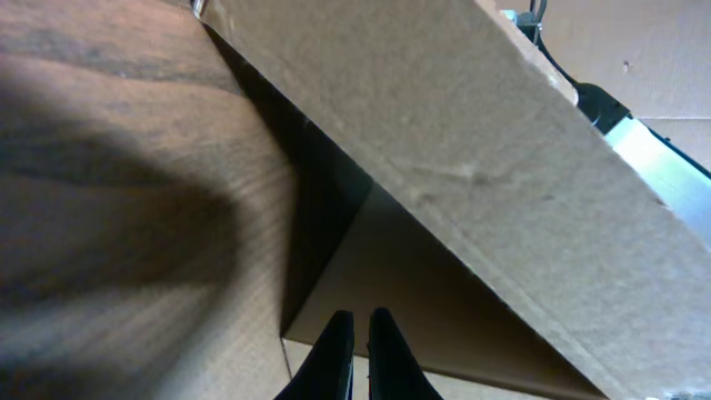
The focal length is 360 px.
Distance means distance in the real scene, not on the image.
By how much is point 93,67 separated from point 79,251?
3.2 centimetres

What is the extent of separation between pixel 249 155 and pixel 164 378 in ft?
0.20

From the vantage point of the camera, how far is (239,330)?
0.352ft

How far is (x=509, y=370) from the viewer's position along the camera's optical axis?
0.10 metres

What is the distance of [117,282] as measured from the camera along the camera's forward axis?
0.222 ft

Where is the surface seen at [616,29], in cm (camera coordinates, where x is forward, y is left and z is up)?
(79.8, -57.6, 38.4)

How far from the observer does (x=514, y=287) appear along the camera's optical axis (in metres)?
0.08

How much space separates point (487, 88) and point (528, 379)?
80 millimetres

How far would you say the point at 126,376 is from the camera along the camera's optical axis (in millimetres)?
71

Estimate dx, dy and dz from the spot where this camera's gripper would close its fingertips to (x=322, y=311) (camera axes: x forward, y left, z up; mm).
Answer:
(45, 13, -9)

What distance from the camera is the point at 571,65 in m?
0.84

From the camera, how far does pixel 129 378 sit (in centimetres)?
7.2

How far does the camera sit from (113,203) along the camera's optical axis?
6.6 centimetres

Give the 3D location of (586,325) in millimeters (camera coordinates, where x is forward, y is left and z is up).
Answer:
(77, -49, -27)

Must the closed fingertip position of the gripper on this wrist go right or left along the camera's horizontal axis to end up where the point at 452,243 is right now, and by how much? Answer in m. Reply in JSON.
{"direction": "right", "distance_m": 0.021}

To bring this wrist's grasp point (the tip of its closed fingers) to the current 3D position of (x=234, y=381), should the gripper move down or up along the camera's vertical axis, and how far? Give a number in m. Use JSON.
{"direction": "down", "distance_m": 0.020}

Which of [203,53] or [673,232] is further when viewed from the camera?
[203,53]

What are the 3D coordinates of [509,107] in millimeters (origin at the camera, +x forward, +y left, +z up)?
(62, -26, 16)

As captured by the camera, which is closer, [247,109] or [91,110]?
[91,110]

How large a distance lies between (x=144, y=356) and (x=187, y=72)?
62 millimetres

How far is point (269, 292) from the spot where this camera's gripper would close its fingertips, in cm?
4.0

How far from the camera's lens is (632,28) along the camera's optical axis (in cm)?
78.9

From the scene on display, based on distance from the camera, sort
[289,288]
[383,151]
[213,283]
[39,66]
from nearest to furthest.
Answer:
1. [39,66]
2. [383,151]
3. [213,283]
4. [289,288]

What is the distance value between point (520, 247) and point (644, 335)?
0.105ft

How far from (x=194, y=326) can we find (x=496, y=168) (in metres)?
0.08

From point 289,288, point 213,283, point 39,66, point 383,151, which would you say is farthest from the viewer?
point 289,288

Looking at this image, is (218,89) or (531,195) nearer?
(531,195)
